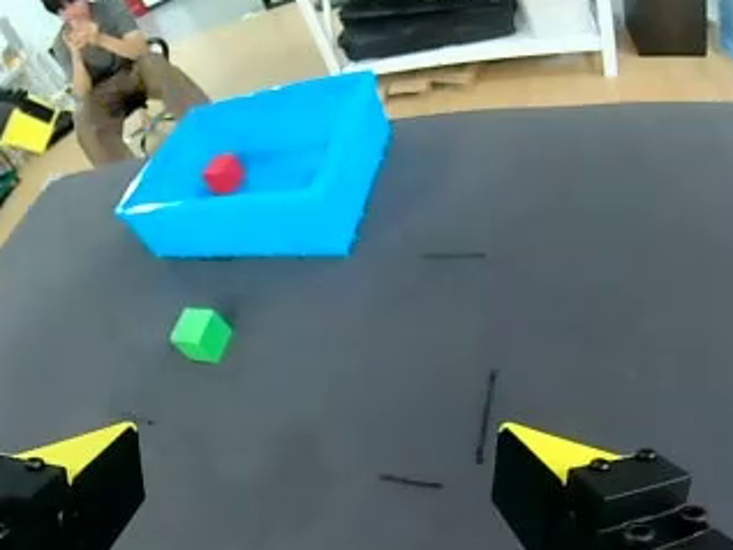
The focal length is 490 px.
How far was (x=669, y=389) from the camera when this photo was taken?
9.26 inches

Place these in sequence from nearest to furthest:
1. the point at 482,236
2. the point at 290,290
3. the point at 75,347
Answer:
the point at 482,236
the point at 290,290
the point at 75,347

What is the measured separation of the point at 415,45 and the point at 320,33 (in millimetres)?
382

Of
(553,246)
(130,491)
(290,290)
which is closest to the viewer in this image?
(130,491)

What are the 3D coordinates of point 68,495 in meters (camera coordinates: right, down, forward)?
(-0.053, 0.041, 0.071)

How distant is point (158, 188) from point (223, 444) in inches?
10.84

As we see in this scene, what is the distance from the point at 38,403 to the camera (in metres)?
0.40

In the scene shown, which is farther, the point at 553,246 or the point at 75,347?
the point at 75,347

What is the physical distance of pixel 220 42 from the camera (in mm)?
3243

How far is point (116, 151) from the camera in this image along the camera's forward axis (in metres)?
1.92

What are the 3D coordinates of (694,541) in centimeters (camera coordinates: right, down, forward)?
(5.4, 4.3, 5.7)

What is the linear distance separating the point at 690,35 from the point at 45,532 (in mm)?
2127

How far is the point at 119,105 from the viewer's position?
1869 mm

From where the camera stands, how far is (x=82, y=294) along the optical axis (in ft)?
1.59

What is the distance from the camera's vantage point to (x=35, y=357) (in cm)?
44.5

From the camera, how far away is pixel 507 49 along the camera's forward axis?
5.386 ft

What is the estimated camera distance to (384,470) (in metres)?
0.27

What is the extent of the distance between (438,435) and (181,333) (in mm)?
204

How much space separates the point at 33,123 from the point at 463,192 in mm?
385

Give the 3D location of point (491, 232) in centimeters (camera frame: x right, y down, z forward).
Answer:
(9.2, -3.1, 35.4)

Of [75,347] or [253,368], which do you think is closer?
[253,368]
